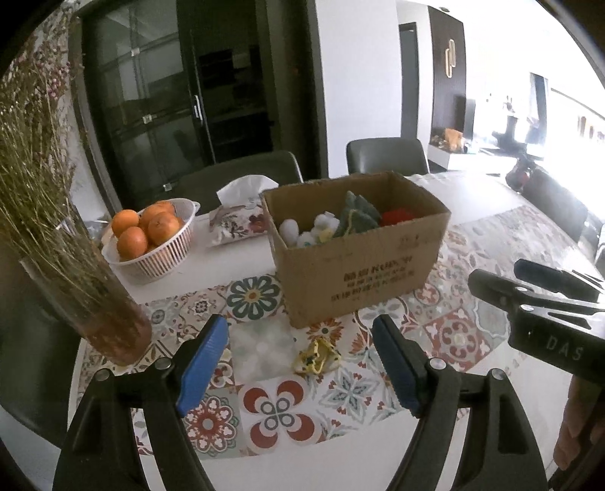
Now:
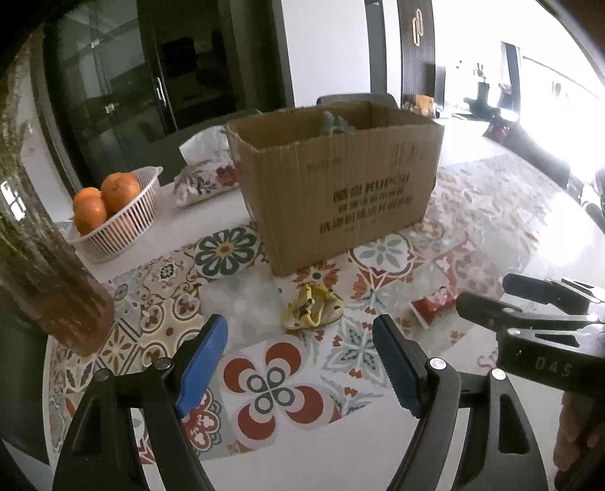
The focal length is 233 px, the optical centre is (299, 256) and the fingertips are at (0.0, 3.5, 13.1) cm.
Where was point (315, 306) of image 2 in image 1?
[319, 358]
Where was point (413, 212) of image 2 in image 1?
[414, 281]
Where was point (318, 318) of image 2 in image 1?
[320, 366]
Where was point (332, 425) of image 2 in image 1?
[319, 444]
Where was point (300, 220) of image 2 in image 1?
[315, 293]
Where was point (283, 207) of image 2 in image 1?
[304, 285]
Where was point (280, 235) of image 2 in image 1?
[299, 302]
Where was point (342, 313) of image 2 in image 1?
[339, 364]
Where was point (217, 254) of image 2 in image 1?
[245, 299]
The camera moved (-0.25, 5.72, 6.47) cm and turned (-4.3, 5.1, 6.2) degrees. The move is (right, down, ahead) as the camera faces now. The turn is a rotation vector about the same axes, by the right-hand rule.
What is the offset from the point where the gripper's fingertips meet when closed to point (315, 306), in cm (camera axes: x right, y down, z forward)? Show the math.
In image 1: (319, 358)
Lens distortion: too large to triangulate
Estimated depth ≈ 21.9 cm
Right of the camera = (x - centre x) · depth / focal length = (315 - 299) · 21.9 / 233 = 1.5 cm
Down from the camera = (y - centre y) · depth / focal length = (306 - 256) · 21.9 / 233 = 4.7 cm
From the fingertips = (right, down, depth) - fingertips = (1.5, 4.7, 21.9) - (0.0, 3.5, 13.1) = (1.5, 1.2, 8.8) cm
Would closing now pinch that exact spot? no
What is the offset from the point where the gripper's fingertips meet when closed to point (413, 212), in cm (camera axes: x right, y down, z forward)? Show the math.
In image 1: (414, 281)
Lens distortion: too large to triangulate
Estimated depth ≈ 28.8 cm
Right of the camera ≈ 15.6 cm
Down from the camera ≈ -6.1 cm
From the fingertips = (right, down, depth) - fingertips = (15.6, -6.1, 28.8) - (0.0, 3.5, 13.1) = (15.6, -9.6, 15.7) cm
Would closing now pinch that exact spot? no
